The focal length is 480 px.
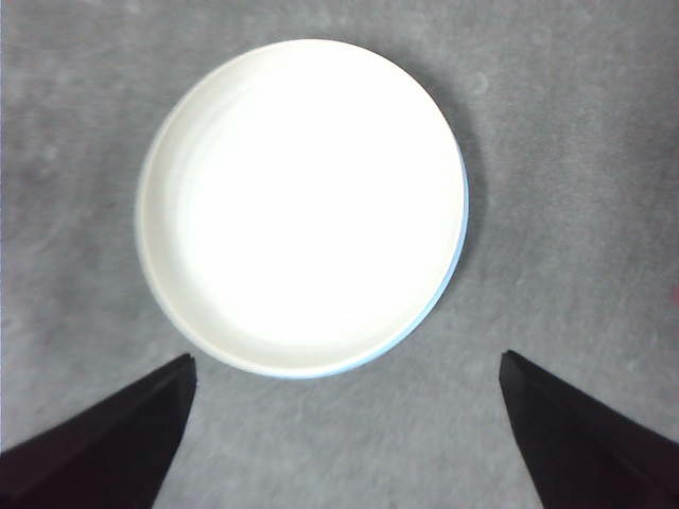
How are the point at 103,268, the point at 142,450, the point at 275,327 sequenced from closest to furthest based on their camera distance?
the point at 142,450 → the point at 275,327 → the point at 103,268

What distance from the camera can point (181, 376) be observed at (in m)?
0.113

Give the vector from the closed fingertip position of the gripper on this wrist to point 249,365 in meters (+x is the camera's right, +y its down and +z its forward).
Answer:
(-0.060, 0.038, 0.163)

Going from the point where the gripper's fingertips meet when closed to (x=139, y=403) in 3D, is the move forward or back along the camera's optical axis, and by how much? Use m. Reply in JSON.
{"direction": "back", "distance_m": 0.029}

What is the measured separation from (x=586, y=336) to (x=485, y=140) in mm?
131

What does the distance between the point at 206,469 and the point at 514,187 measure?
0.262 metres

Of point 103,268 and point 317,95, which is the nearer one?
point 317,95

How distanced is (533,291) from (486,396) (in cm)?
6.6

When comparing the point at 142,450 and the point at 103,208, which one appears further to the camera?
the point at 103,208

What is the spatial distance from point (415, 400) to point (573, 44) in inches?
9.45

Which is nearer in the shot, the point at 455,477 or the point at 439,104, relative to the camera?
the point at 455,477

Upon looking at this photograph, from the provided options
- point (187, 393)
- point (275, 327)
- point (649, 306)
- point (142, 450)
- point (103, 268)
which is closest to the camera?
point (142, 450)

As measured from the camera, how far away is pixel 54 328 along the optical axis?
35.5 centimetres

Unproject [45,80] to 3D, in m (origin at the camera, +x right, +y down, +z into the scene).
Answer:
(-0.257, -0.147, 0.407)

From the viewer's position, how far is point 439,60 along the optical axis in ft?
1.055

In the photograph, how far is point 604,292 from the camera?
0.875 feet

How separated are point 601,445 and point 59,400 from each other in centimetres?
36.8

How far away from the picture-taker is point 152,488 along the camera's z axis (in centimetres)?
10.1

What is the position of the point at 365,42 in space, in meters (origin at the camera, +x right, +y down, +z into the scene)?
(0.012, -0.149, 0.340)

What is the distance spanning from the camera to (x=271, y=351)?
0.294 metres

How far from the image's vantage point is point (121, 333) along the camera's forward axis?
1.120 feet

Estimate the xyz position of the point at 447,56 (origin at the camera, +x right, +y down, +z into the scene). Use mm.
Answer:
(66, -131, 321)

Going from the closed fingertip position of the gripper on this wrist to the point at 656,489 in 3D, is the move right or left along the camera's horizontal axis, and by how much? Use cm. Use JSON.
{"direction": "right", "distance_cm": 4.4}

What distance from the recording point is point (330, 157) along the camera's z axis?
0.322 meters

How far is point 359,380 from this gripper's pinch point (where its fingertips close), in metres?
0.178

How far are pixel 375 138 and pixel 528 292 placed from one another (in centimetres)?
13.7

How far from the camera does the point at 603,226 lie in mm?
274
